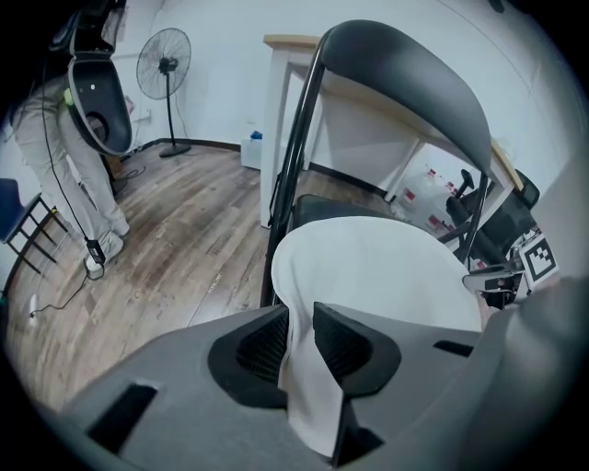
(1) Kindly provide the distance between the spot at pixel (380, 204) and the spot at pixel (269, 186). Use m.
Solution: 1.118
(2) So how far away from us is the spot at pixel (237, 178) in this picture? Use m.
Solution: 0.978
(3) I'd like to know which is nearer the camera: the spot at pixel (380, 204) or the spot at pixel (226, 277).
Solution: spot at pixel (226, 277)
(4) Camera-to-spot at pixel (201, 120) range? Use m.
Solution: 1.144
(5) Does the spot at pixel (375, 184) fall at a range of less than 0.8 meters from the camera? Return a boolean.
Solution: false
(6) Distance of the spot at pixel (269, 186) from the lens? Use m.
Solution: 0.523
